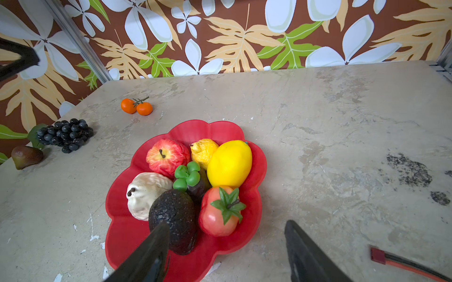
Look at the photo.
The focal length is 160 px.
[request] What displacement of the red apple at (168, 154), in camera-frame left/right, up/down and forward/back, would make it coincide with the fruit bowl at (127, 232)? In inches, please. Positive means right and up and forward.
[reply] [-1.7, -4.0, -1.5]
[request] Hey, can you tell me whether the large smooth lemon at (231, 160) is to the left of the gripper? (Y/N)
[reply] N.
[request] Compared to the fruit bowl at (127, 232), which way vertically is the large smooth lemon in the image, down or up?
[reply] up
